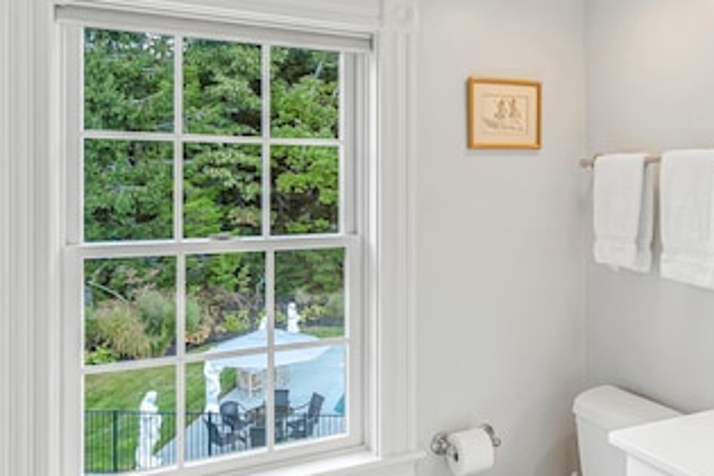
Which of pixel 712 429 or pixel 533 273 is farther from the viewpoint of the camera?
pixel 533 273

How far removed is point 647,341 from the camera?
196 centimetres

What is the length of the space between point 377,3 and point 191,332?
1058mm

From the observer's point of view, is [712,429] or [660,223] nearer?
[712,429]

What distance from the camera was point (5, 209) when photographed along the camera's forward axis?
166cm

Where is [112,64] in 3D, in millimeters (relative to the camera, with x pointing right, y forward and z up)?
(-621, 1810, 455)

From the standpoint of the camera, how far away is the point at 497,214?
210 centimetres

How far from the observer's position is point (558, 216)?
218 cm

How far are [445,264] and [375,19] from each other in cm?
76

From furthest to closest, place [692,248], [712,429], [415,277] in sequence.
[415,277] > [692,248] > [712,429]

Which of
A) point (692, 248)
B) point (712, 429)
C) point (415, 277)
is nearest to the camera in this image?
point (712, 429)

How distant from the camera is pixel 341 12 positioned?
1.87 m

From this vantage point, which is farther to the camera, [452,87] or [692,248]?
[452,87]

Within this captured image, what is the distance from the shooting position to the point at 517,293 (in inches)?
84.4

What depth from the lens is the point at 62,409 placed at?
5.97ft

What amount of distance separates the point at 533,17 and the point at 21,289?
1629 mm

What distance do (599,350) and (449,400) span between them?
544 mm

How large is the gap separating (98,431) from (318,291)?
2.18 ft

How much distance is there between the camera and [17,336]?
1688mm

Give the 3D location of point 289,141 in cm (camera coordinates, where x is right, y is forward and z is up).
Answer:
(-19, 197, 28)

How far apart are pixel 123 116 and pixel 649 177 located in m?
1.46

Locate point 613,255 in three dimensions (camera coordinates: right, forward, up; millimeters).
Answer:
(780, 1940, -51)

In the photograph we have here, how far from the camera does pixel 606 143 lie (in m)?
2.08
